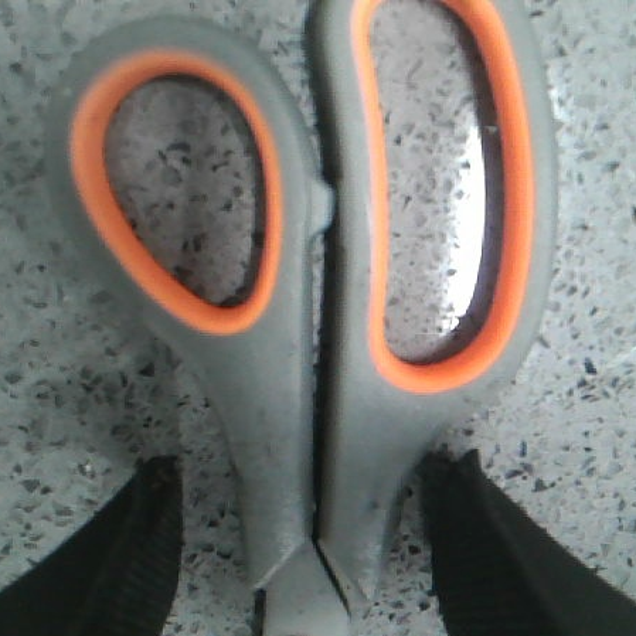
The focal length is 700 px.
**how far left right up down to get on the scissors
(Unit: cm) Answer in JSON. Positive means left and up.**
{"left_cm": -0.1, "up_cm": -0.8}

